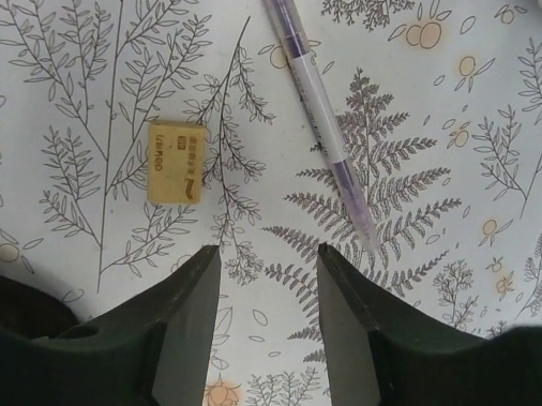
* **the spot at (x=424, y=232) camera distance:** 218mm
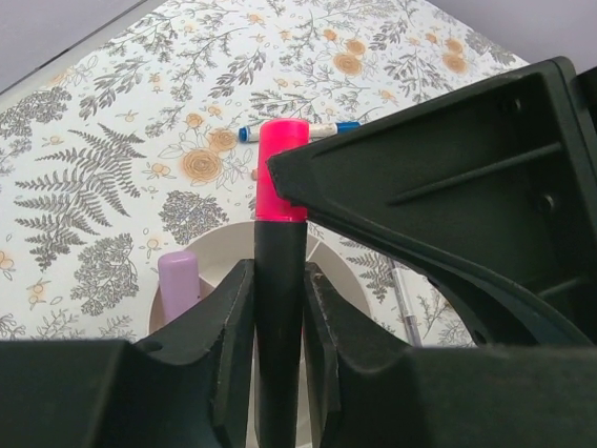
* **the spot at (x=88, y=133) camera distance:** 394mm
